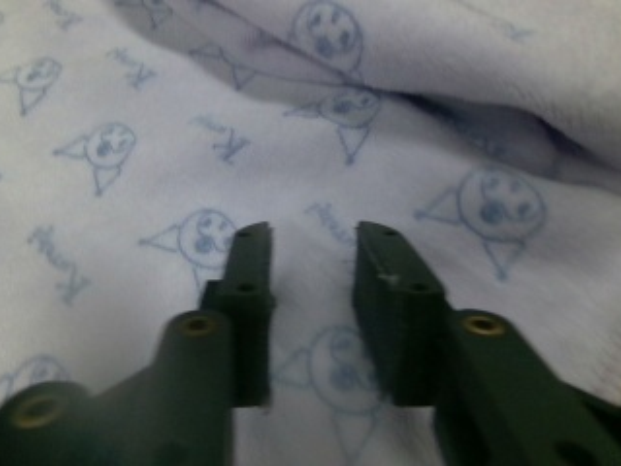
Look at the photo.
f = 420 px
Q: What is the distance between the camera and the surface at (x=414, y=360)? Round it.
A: Approximately 8 centimetres.
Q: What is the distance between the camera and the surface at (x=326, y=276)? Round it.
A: Approximately 11 centimetres.
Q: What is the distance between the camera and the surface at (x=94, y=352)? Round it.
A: Approximately 10 centimetres.
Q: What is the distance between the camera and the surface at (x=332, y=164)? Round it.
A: Approximately 13 centimetres.
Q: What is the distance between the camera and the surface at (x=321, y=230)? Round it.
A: Approximately 12 centimetres.
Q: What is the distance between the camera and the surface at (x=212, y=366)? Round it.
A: Approximately 6 centimetres.
